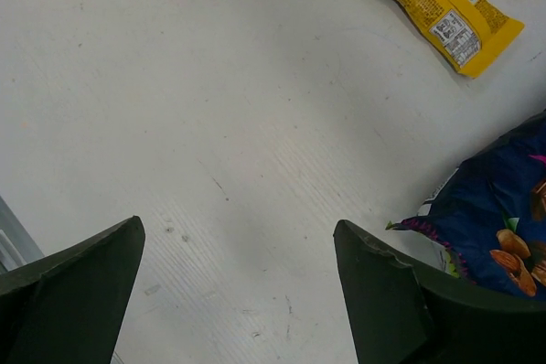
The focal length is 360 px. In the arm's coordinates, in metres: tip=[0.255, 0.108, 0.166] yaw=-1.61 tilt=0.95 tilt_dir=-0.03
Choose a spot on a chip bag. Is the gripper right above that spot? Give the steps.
Chip bag: at (500, 238)
Spot straight below the gripper: (247, 219)
Gap right in the image ≈ 0.168 m
Gap up in the image ≈ -0.010 m
Image right, in the arm's axes = (cos(yaw), sin(yaw)) = (cos(-1.61), sin(-1.61)) = (-0.039, -0.999)
Image up, in the arm's axes = (-sin(yaw), cos(yaw)) = (0.999, -0.039)
Move = gap right × image right + gap up × image up = 0.168 × (-0.039, -0.999) + (-0.010) × (0.999, -0.039) = (-0.017, -0.167) m
Goal = tip + move = (0.255, 0.108) + (-0.017, -0.167) = (0.238, -0.059) m
Distance to move = √((-0.017)² + (-0.167)²) = 0.168 m
Lined up (within 0.02 m)? 0.168 ≥ 0.02, so no
